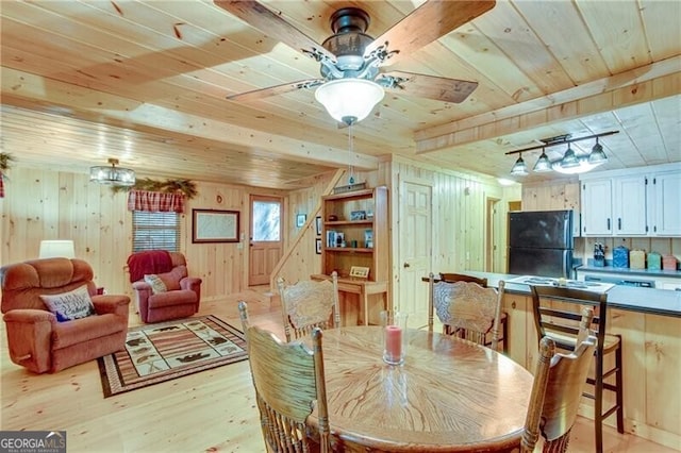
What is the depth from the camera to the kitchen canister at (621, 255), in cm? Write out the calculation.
Edge pixels: (620, 245), (620, 268)
Physical size parallel to the image plane ≈ 30.9 cm
Apparent size = 268 − 245 = 23 px
Focal length ≈ 330 px
Distance from the camera = focal length × physical size / apparent size = 330 × 30.9 / 23 = 443.3 cm
